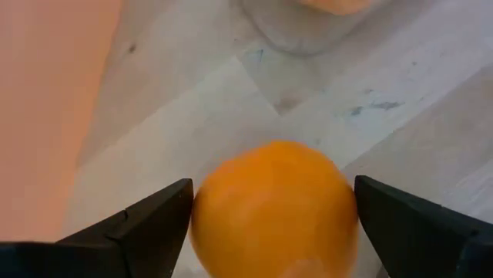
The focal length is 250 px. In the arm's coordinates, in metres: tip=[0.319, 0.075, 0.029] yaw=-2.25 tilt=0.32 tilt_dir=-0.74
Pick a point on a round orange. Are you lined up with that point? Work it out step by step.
Round orange: pixel (274, 208)
Spot straight below the gripper: (271, 185)
Gap right in the image ≈ -0.002 m
Gap up in the image ≈ -0.004 m
Image right, in the arm's axes = (cos(yaw), sin(yaw)) = (cos(-2.25), sin(-2.25)) = (-0.628, -0.778)
Image up, in the arm's axes = (-sin(yaw), cos(yaw)) = (0.778, -0.628)
Move = gap right × image right + gap up × image up = -0.002 × (-0.628, -0.778) + (-0.004) × (0.778, -0.628) = (-0.002, 0.004) m
Target = tip + move = (0.319, 0.075) + (-0.002, 0.004) = (0.317, 0.079) m
Length of the move = √((-0.002)² + 0.004²) = 0.004 m
Lined up (within 0.02 m)? 0.004 < 0.02, so yes
